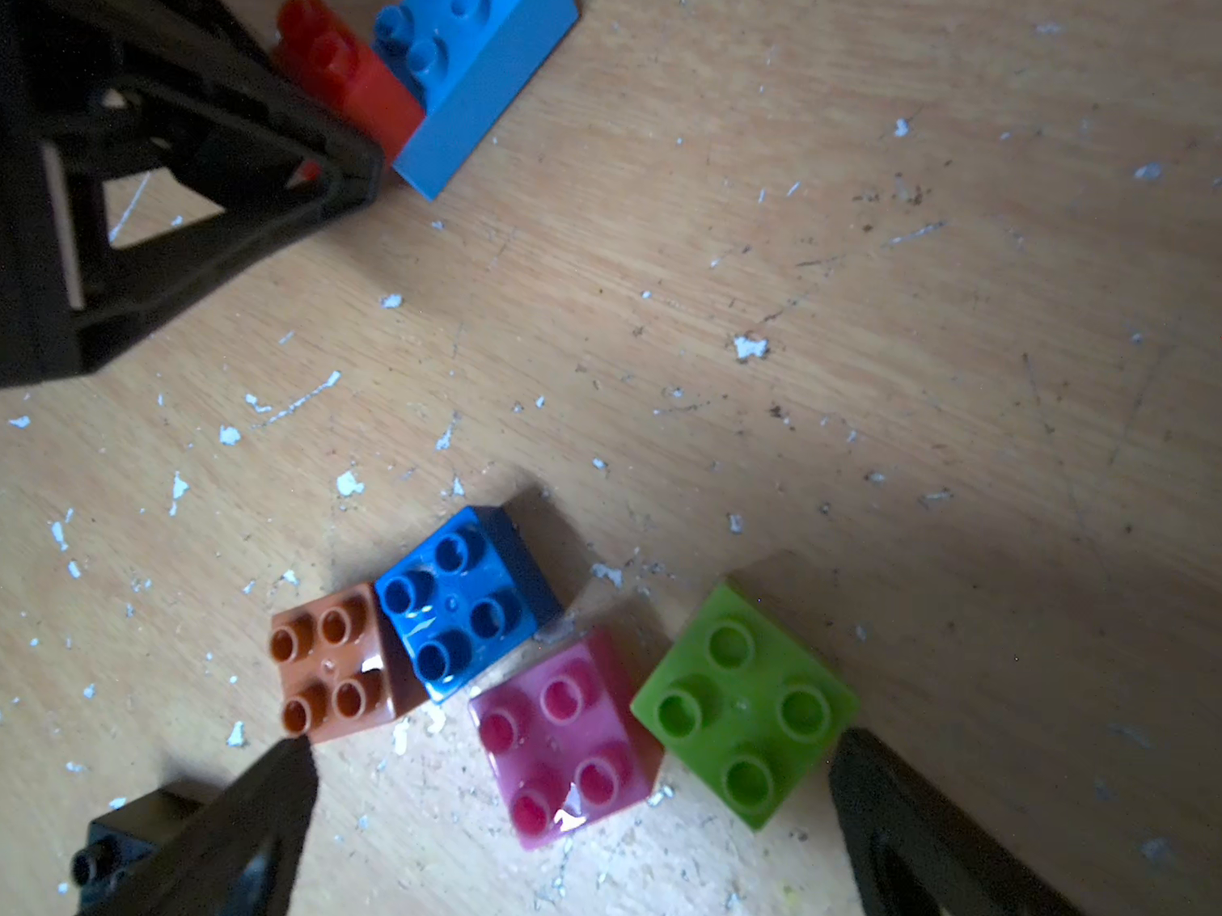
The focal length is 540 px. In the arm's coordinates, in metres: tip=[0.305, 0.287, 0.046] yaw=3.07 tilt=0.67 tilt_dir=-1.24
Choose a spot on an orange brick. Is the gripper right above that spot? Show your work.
Orange brick: at (333, 662)
Spot straight below the gripper: (590, 726)
Gap right in the picture ≈ -0.066 m
Gap up in the picture ≈ 0.008 m
Picture right, in the arm's axes = (cos(yaw), sin(yaw)) = (cos(3.07), sin(3.07)) = (-0.997, 0.072)
Picture up, in the arm's axes = (-sin(yaw), cos(yaw)) = (-0.072, -0.997)
Move = gap right × picture right + gap up × picture up = -0.066 × (-0.997, 0.072) + 0.008 × (-0.072, -0.997) = (0.065, -0.013) m
Goal = tip + move = (0.305, 0.287) + (0.065, -0.013) = (0.370, 0.274) m
Distance to move = √(0.065² + (-0.013)²) = 0.066 m
Lined up (within 0.02 m)? 0.066 ≥ 0.02, so no
